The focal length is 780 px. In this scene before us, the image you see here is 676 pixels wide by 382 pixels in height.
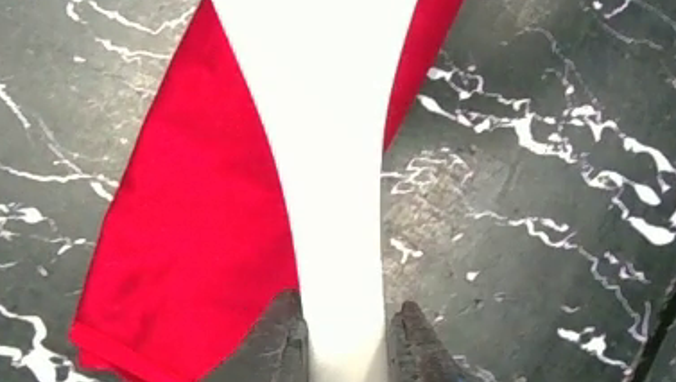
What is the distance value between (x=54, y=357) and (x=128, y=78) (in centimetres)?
12.4

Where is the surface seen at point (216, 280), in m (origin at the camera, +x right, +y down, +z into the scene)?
(-0.051, 0.038, 0.326)

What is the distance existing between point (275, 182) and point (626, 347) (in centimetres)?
19.5

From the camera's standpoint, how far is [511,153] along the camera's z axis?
369 millimetres

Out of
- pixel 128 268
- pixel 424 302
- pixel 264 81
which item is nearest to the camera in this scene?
pixel 264 81

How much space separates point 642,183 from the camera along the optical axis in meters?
0.381

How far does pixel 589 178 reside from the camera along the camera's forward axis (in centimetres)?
37.6

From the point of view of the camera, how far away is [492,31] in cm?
36.8

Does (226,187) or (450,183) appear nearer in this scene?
(226,187)

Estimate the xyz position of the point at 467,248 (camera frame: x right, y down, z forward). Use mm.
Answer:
(61, 27, 364)

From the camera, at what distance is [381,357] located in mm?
131

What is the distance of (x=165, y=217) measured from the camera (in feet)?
1.065

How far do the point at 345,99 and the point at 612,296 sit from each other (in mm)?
290

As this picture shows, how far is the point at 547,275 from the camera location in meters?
0.371

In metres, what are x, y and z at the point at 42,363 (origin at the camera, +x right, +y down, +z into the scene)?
(-0.125, 0.073, 0.330)

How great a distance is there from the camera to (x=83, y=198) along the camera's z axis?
0.334 m

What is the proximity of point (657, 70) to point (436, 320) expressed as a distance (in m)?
0.167

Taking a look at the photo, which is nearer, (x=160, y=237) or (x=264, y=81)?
(x=264, y=81)

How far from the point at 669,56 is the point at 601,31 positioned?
3.9cm

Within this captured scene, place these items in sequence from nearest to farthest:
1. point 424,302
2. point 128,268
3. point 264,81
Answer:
point 264,81, point 128,268, point 424,302

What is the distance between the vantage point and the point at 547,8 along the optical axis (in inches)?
14.71

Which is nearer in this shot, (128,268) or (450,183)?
(128,268)

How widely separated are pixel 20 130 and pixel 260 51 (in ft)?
0.784
